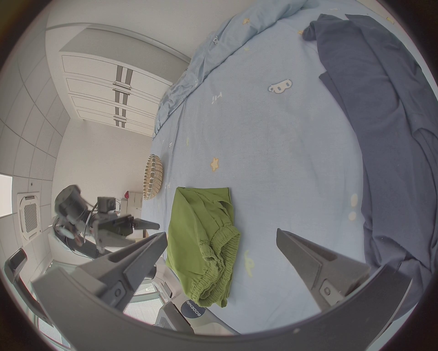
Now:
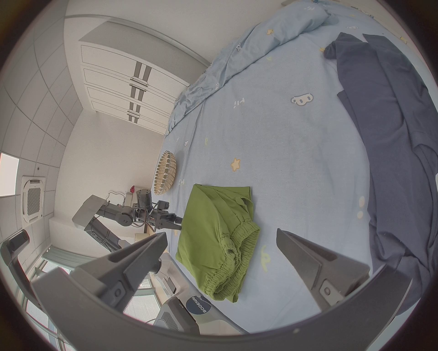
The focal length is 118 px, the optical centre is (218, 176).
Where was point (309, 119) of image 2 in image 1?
[288, 108]
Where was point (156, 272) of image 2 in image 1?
[152, 277]
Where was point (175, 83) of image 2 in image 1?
[158, 83]
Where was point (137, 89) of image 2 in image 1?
[121, 93]
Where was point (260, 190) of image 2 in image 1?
[239, 190]
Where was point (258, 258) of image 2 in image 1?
[242, 263]
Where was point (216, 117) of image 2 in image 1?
[196, 115]
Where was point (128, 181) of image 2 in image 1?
[121, 187]
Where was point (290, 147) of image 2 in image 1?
[268, 141]
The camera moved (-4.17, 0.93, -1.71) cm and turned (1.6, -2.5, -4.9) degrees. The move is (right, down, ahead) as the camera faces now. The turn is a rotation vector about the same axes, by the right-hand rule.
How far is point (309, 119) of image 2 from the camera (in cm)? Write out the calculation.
Same point in image 1: (288, 108)
Lens distortion: too large to triangulate
Estimated depth: about 19.2 cm
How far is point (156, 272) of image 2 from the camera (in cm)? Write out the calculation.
Same point in image 1: (152, 277)
Lens distortion: too large to triangulate
Estimated depth: about 42.7 cm
